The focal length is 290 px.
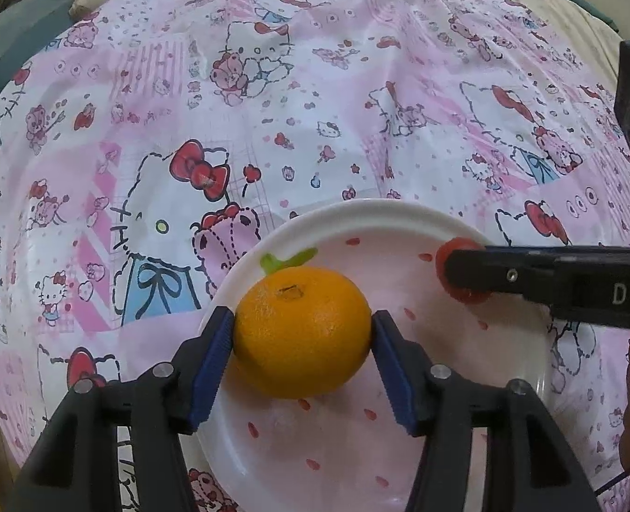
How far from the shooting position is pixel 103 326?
0.132 meters

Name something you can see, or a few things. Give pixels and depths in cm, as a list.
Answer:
- pink cartoon-cat tablecloth [299, 105]: 19.8 cm
- tomato [463, 296]: 13.3 cm
- big orange [301, 346]: 9.7 cm

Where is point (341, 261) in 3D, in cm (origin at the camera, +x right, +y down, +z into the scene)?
(1.5, 0.3, 16.6)

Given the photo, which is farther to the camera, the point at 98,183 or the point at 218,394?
the point at 98,183

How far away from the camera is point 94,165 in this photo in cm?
17.9

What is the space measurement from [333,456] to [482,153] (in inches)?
9.48

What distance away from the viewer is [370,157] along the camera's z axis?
0.183 metres

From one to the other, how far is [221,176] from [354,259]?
10.2 cm

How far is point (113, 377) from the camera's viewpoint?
4.73 inches

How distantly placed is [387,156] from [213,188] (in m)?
0.124

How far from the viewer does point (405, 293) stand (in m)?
0.166

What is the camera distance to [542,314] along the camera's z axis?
0.434 ft

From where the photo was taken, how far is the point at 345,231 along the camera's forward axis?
0.540 feet

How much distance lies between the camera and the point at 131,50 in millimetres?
222

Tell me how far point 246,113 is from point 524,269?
0.216 meters

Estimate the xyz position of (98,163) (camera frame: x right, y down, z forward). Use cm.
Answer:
(-18.0, -7.5, 18.1)

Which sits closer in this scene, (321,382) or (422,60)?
(321,382)
